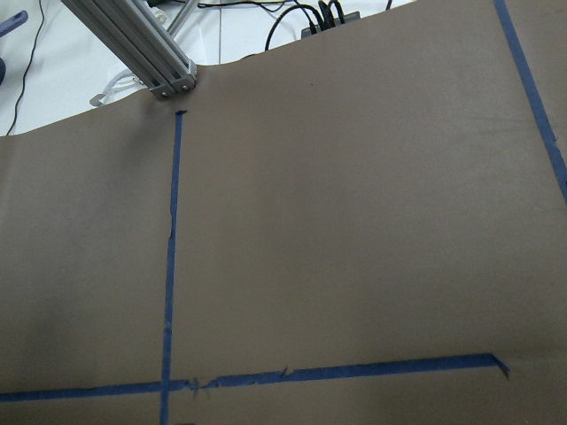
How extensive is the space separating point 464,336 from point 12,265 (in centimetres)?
56.9

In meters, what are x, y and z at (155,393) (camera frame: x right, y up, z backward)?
(-0.131, -0.186, -0.416)

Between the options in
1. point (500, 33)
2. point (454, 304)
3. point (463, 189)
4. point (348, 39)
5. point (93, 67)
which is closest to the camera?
point (454, 304)

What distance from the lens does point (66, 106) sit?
82.9 cm

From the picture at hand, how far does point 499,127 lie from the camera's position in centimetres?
39.0

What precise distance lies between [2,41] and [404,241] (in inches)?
45.31

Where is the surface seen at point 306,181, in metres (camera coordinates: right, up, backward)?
(0.023, 0.032, -0.444)

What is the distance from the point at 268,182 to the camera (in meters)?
0.460

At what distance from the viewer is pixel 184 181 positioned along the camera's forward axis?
19.93 inches

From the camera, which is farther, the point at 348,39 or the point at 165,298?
the point at 348,39

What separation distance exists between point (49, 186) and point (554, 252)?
625 mm

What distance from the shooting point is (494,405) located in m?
0.312

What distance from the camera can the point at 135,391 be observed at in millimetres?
425

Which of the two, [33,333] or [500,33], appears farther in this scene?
[33,333]

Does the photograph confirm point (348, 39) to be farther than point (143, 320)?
Yes

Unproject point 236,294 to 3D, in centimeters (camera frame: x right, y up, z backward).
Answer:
(-5.0, -8.6, -42.5)

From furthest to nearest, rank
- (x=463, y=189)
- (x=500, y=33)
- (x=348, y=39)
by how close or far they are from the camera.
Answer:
(x=348, y=39), (x=500, y=33), (x=463, y=189)

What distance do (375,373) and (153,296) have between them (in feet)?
0.832

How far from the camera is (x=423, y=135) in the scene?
1.359 feet

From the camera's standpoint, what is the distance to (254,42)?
2.288 feet

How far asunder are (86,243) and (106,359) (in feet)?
0.513

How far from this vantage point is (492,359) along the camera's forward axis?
32.4cm

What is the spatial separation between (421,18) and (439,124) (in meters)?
0.145
